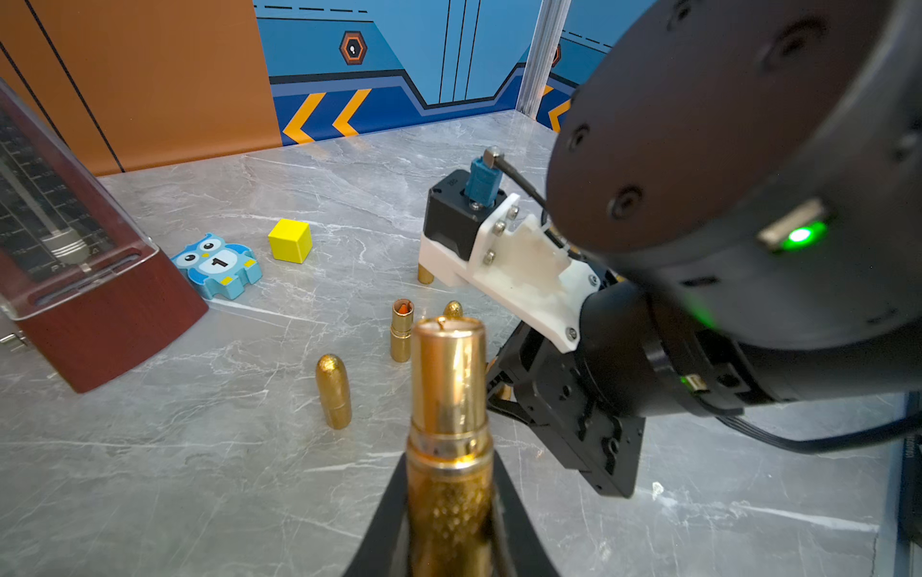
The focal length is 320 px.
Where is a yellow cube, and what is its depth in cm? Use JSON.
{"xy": [289, 237], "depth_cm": 31.9}
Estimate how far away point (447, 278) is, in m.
0.170
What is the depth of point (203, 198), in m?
0.384
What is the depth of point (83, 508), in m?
0.186
